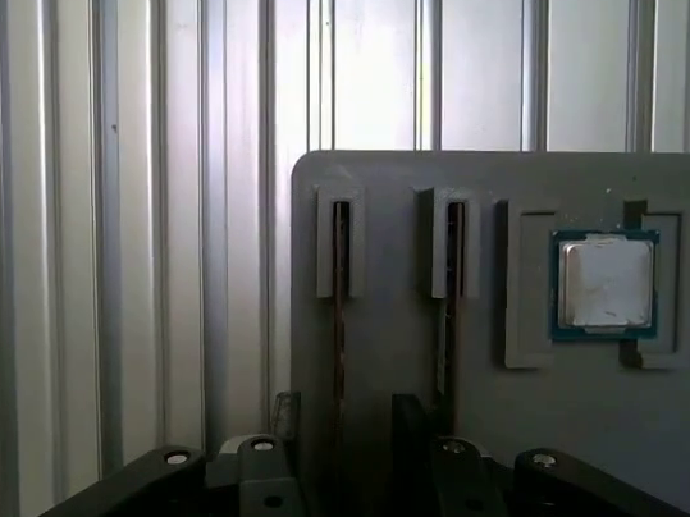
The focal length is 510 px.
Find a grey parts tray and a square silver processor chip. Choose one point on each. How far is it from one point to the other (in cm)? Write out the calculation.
Grey parts tray: at (627, 406), depth ≈ 18.1 cm
Square silver processor chip: at (606, 269), depth ≈ 16.7 cm
Gap across the image ≈ 5.3 cm
Depth gap = 18.1 - 16.7 = 1.4 cm
Straight-line distance = √(gap across the image² + depth gap²) = √(5.3² + 1.4²) = 5.5 cm
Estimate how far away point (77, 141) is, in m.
0.19
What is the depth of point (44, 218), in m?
0.19
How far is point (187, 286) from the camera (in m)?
0.19
